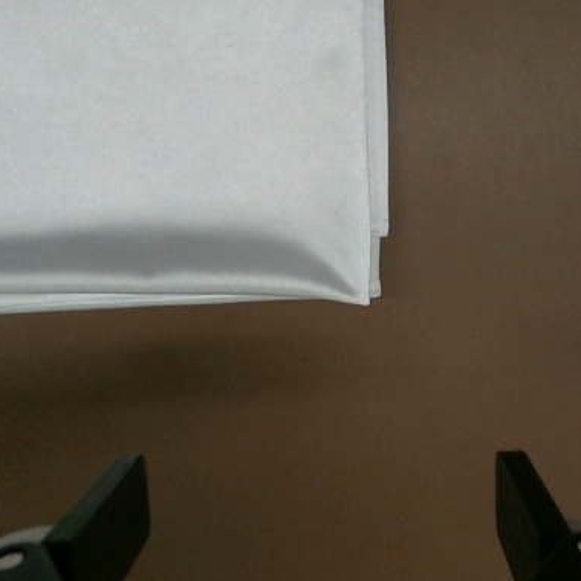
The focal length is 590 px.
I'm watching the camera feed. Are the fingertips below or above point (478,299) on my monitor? below
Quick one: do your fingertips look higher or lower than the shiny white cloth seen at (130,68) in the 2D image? lower
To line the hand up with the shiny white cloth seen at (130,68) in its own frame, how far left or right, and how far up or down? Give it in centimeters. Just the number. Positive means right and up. -12.4, 14.2
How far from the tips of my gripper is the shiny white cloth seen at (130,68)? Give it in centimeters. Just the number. 27.6
